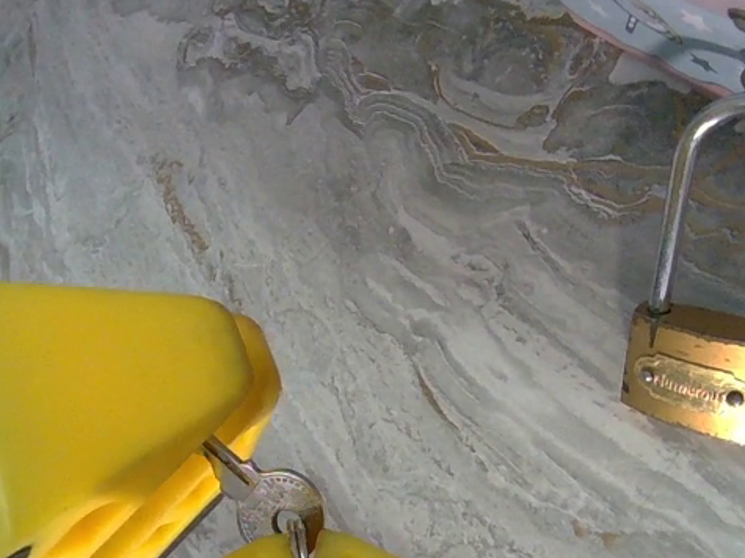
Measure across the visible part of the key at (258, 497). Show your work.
Real size ≈ 1.1 cm
Opposite edges: (243, 535), (269, 471)
Apparent size = √((269 − 243)² + (535 − 471)²) = 69 px
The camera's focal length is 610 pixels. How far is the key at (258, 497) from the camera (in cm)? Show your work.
Depth = focal length × real size ÷ apparent size = 610 × 1.1 ÷ 69 = 9.7 cm
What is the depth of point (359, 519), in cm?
21.2
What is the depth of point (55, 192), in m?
0.385
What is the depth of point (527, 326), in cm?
17.9
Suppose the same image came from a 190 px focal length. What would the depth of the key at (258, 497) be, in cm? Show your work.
Depth = focal length × real size ÷ apparent size = 190 × 1.1 ÷ 69 = 3.0 cm
